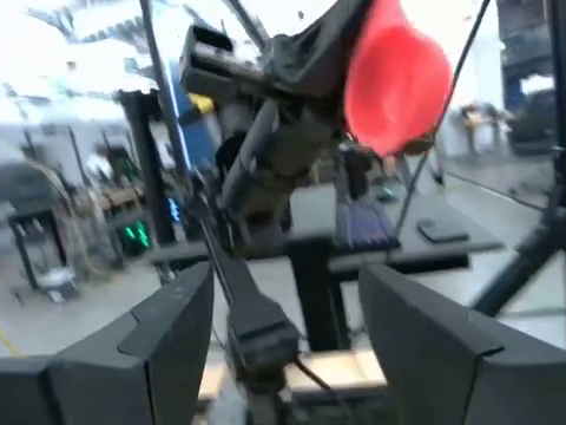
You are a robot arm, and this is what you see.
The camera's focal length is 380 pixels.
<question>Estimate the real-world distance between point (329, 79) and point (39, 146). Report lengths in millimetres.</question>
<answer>Close to 5406 mm.</answer>
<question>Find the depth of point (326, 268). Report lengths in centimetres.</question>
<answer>It's 84.5 cm away.</answer>
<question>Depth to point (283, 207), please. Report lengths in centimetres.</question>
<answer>It's roughly 32.0 cm from the lens.</answer>
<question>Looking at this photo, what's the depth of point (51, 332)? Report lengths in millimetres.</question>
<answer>Maybe 2992 mm.</answer>
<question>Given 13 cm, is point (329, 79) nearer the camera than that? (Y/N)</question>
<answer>N</answer>
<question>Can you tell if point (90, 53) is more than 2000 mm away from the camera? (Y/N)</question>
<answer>Y</answer>
